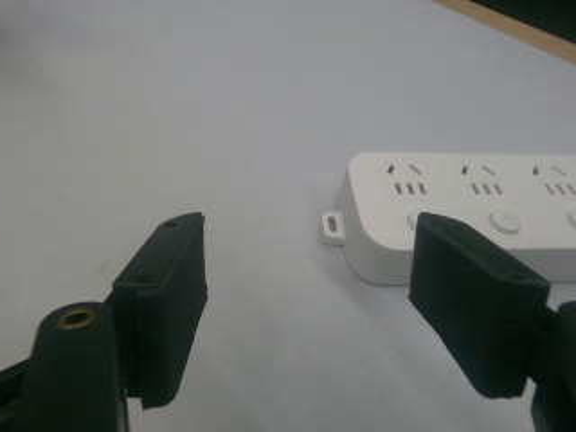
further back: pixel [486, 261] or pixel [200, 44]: pixel [200, 44]
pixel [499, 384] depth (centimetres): 8
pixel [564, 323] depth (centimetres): 7
